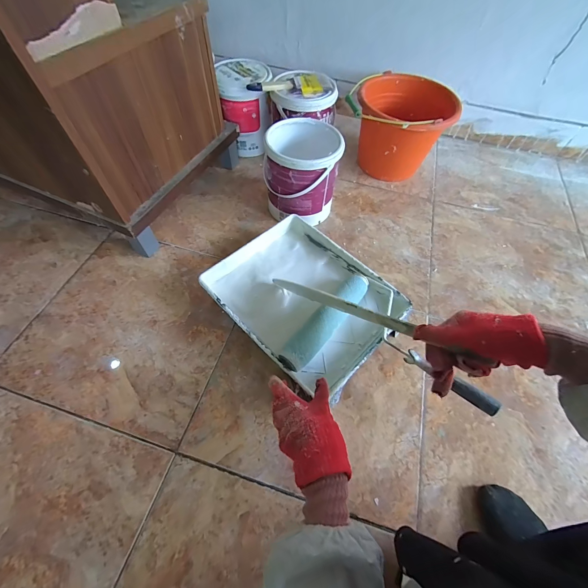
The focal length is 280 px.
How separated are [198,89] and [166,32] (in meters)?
0.124

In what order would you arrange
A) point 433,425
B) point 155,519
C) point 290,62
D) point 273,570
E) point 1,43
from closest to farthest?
point 273,570 < point 1,43 < point 155,519 < point 433,425 < point 290,62

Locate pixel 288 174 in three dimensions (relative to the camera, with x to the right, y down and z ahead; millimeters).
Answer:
(-12, -267, 621)

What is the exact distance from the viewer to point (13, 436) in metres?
0.473

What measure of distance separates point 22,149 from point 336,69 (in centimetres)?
94.6

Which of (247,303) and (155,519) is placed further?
(247,303)

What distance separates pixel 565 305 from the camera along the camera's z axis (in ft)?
2.180

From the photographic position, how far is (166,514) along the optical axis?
427mm

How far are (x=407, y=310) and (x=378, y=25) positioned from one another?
91.0 centimetres

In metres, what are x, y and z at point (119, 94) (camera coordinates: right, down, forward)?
(-0.298, -0.342, 0.478)

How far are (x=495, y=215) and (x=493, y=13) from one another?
1.738 ft

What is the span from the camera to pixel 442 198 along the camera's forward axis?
0.847 metres

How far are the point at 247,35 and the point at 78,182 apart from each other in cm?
81.9

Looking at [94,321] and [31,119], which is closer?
[31,119]

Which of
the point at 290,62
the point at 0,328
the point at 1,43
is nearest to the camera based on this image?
the point at 1,43

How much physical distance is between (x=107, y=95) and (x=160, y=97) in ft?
0.385

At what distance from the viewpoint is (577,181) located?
3.003 feet

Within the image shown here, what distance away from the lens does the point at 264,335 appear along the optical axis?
553mm

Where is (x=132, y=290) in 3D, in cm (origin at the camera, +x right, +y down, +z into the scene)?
(-36.5, -0.7, 63.3)

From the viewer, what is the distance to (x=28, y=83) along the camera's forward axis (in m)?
0.368

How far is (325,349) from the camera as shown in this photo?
0.539 meters

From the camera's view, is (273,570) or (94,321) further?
(94,321)

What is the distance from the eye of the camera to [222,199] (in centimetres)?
80.2
